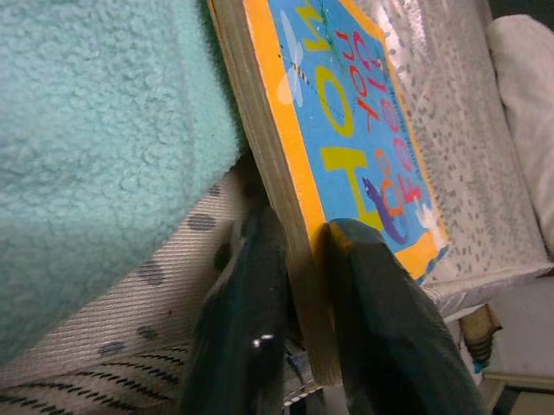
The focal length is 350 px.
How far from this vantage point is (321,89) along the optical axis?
13.4cm

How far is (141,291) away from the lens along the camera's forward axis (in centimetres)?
8.2

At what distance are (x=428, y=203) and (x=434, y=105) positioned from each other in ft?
0.512

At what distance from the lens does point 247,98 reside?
0.101 meters

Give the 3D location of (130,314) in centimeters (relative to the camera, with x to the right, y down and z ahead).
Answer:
(-3.4, 2.5, 8.0)

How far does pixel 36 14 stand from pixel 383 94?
183 millimetres

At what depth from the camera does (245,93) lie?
0.101 m

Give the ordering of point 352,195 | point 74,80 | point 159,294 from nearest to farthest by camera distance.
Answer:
1. point 74,80
2. point 159,294
3. point 352,195

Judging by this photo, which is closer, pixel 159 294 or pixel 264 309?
pixel 264 309

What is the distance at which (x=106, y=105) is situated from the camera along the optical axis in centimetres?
6.4

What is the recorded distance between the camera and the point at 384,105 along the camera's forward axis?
0.199 metres

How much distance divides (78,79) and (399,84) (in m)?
0.242

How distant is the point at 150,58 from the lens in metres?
0.070

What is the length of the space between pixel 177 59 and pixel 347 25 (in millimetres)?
136

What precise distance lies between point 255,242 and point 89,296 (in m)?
0.036

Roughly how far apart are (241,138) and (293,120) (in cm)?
1.7

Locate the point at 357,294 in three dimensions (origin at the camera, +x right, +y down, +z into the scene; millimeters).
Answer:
(15, 17, 66)

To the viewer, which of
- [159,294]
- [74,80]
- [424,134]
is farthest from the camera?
[424,134]

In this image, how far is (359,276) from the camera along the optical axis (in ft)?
0.224

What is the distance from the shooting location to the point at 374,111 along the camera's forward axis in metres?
0.181

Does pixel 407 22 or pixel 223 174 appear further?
pixel 407 22

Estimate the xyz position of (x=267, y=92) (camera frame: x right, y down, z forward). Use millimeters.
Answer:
(-3, -32, 99)

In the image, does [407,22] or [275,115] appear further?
[407,22]
